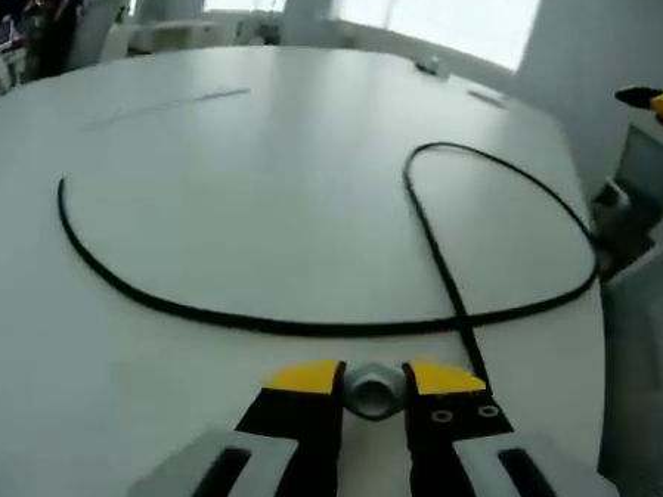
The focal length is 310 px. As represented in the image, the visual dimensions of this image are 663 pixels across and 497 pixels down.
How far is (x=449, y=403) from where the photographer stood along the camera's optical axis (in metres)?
0.078

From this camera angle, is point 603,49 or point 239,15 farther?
point 239,15

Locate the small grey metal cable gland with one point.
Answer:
(371, 390)

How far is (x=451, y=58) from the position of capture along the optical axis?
1.939m

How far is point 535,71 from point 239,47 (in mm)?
1968

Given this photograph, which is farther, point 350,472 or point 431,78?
point 431,78

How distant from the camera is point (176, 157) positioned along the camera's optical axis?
0.893 ft

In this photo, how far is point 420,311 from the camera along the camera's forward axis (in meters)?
0.179

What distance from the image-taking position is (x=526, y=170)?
0.430 meters

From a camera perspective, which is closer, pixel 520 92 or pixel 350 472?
pixel 350 472

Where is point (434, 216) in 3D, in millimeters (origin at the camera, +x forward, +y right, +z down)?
(266, 91, -28)

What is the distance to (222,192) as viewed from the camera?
240 millimetres

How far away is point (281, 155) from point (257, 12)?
11.701ft

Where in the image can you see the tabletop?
[234, 190]

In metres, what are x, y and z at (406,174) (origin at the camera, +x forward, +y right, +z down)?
(0.308, 0.077, -0.076)

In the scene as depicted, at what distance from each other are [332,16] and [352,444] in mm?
3062

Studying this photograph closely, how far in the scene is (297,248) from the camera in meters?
0.206

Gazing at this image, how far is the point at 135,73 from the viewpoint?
52.8cm

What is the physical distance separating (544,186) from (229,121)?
451mm
